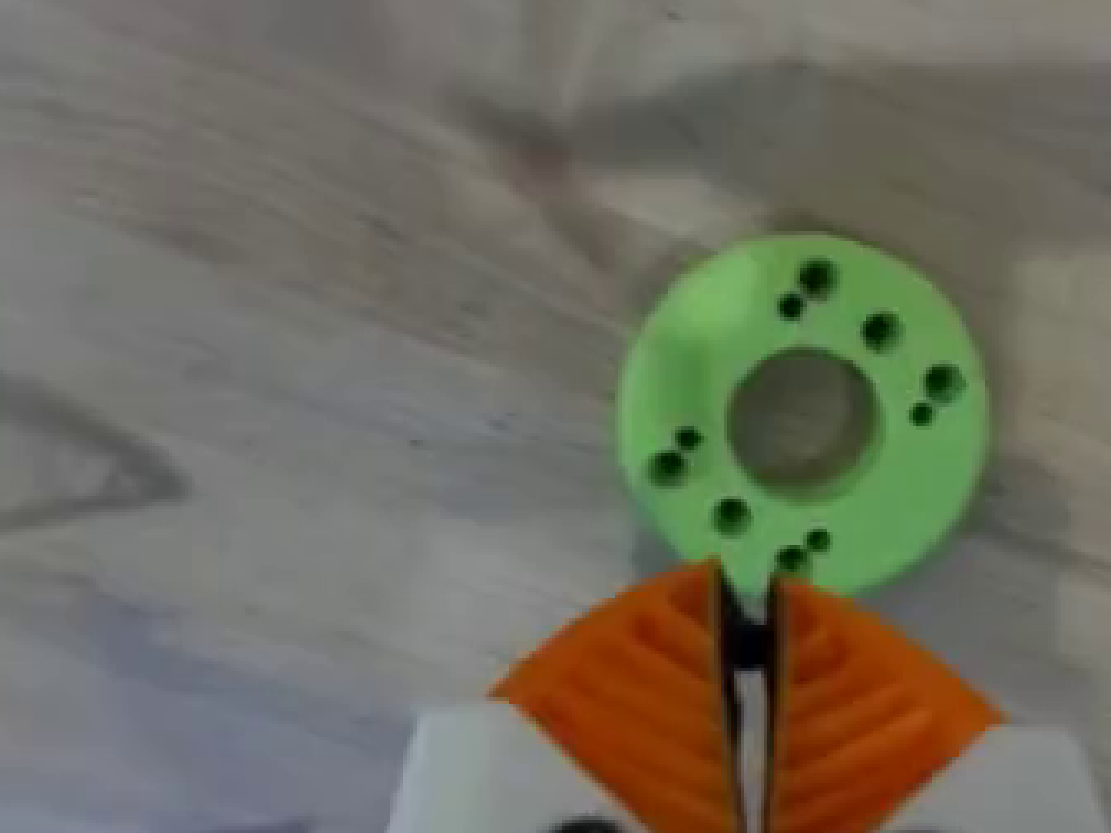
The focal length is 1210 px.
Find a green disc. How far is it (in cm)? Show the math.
Pixel: (798, 289)
Opposite edges: (619, 414), (987, 414)
Apparent size = 987 − 619 = 368 px
Real size ≈ 8.8 cm
Distance from the camera = focal length × real size / apparent size = 1210 × 8.8 / 368 = 28.9 cm
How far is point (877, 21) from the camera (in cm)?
28.2
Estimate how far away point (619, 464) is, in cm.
31.0
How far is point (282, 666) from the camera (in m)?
0.323
